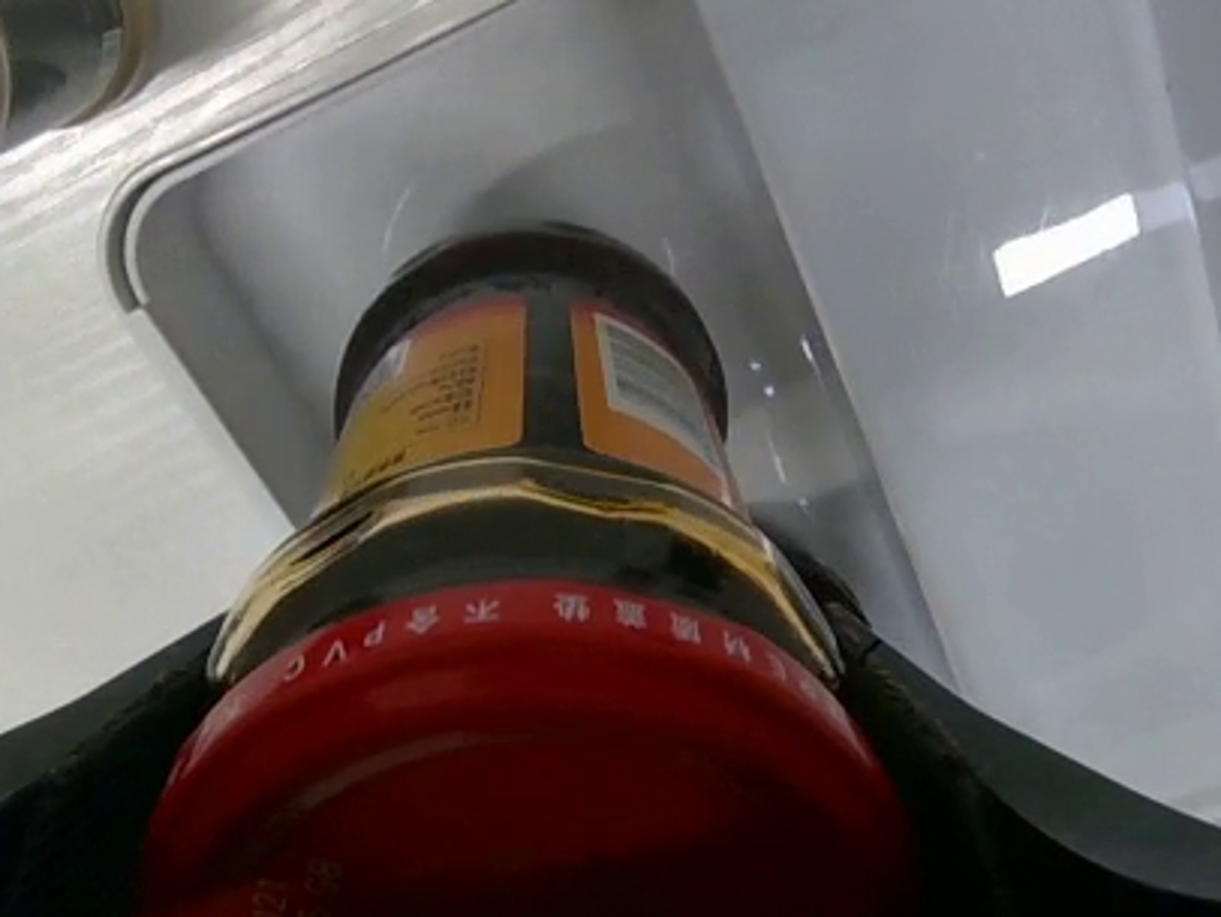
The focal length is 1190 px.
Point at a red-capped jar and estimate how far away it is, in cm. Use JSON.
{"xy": [527, 876], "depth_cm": 8.9}
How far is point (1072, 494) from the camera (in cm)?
26.2
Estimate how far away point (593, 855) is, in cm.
8.8
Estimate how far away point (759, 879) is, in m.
0.090
